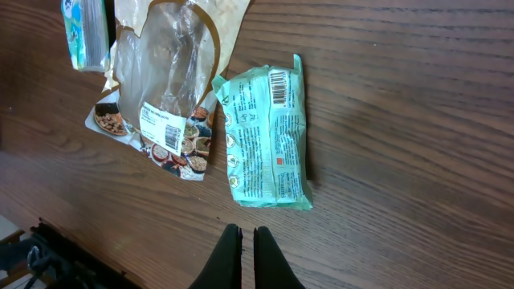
The real-world length of the green packet comes to approximately 11.7 centimeters.
A straight line from the table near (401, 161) to the green packet near (267, 132) would be 10.6 centimeters long.
In reality, the green packet is 6.6 centimeters wide.
